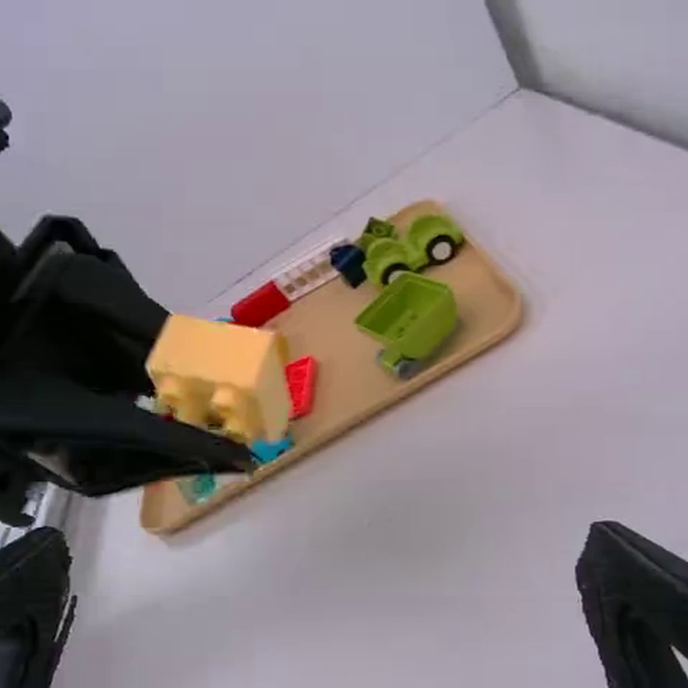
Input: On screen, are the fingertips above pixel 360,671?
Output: yes
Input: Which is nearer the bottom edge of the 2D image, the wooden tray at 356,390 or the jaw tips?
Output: the jaw tips
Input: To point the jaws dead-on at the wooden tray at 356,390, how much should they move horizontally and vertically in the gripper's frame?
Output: right: 2.4 centimeters and down: 16.5 centimeters
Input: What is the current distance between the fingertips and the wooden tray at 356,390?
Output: 38.1 centimeters
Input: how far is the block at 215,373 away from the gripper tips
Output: 8.3 centimeters
